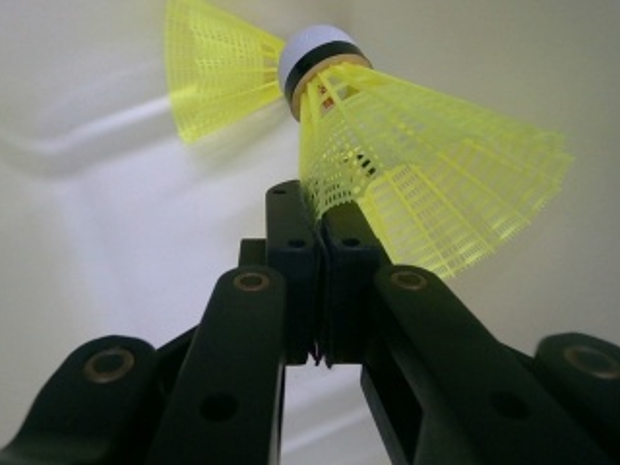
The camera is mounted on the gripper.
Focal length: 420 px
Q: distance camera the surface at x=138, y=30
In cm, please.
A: Around 20.9 centimetres
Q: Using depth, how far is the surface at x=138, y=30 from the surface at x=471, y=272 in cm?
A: Around 21.6 centimetres
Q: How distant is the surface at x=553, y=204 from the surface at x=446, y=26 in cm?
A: Around 11.5 centimetres
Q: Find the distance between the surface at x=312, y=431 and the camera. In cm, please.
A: Around 21.1 centimetres
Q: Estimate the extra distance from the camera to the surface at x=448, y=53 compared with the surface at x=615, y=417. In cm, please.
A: Around 18.4 centimetres
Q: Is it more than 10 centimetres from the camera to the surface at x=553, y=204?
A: Yes
